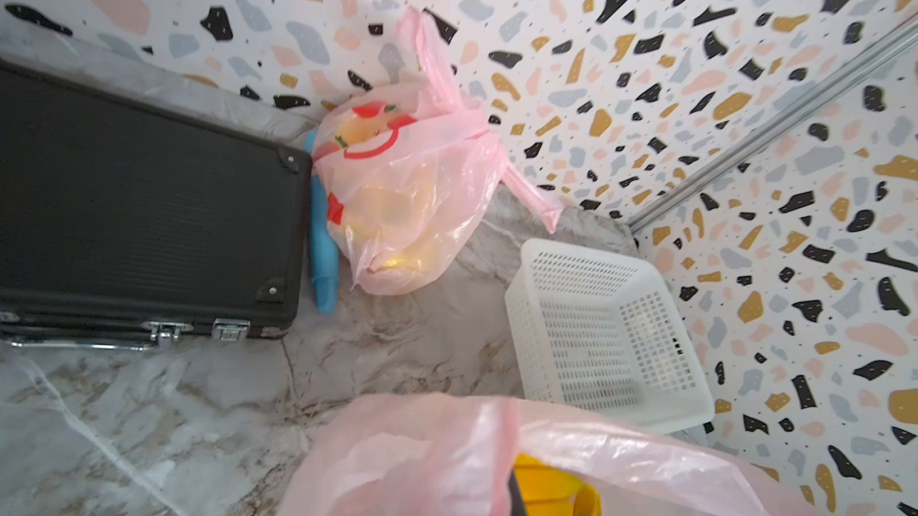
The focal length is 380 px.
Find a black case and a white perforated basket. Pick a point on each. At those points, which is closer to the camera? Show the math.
Black case: at (116, 207), depth: about 31.7 cm
White perforated basket: at (593, 336), depth: about 67.4 cm
Comparison: 31.7 < 67.4
Closer: black case
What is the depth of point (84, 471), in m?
0.282
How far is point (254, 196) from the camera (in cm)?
38.7
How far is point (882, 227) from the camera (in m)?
0.629
